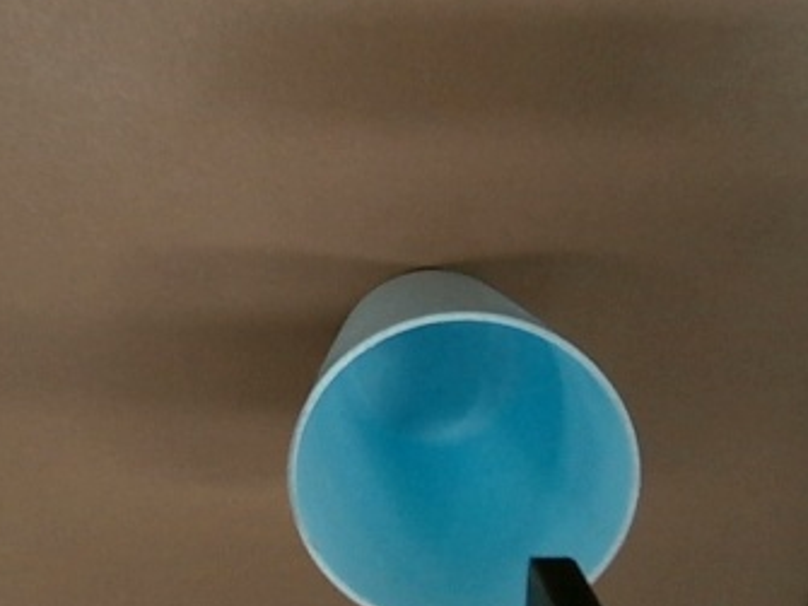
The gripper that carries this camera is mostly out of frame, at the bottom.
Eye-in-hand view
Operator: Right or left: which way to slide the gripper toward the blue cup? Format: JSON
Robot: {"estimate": "right"}
